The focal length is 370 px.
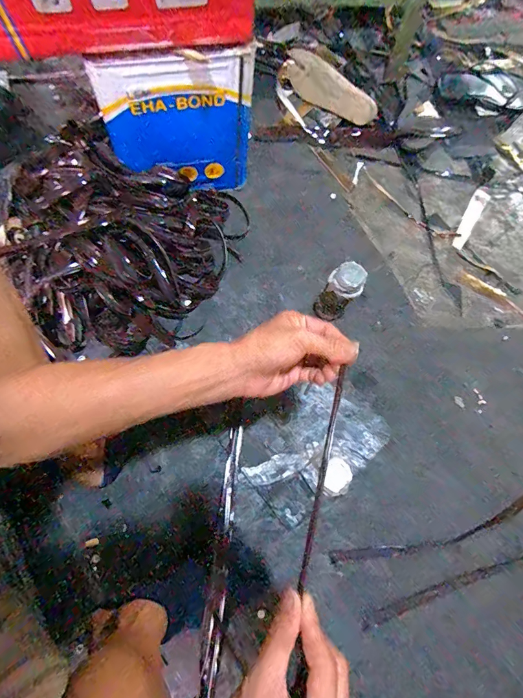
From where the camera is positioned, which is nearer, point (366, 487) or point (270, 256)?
point (366, 487)

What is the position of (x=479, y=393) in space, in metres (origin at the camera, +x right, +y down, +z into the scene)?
(0.397, 0.081, 0.667)

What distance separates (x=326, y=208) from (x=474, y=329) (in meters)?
0.38

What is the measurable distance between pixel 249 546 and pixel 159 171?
2.071 ft

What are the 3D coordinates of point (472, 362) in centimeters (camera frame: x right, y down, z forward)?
(40.3, 2.5, 69.6)

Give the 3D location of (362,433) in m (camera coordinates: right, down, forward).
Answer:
(0.173, 0.144, 0.623)

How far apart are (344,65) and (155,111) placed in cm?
56.1

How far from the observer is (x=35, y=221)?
0.60 metres

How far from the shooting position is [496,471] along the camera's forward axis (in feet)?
2.00

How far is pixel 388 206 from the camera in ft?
2.50

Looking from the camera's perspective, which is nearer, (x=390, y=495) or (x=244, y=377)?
(x=244, y=377)

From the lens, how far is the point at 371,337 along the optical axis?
26.37 inches

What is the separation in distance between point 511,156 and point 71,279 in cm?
97.7

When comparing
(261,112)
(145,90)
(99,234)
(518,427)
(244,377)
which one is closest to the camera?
(244,377)

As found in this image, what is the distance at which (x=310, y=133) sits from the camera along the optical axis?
78.8 centimetres

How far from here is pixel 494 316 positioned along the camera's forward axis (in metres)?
0.73

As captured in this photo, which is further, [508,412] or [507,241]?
[507,241]

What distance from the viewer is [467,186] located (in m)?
0.81

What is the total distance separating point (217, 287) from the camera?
0.66 metres

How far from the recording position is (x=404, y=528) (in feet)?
1.88

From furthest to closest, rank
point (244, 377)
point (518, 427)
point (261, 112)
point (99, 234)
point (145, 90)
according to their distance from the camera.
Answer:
1. point (261, 112)
2. point (518, 427)
3. point (99, 234)
4. point (145, 90)
5. point (244, 377)

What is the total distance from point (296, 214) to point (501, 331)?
18.41 inches

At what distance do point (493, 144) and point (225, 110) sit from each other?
2.162ft
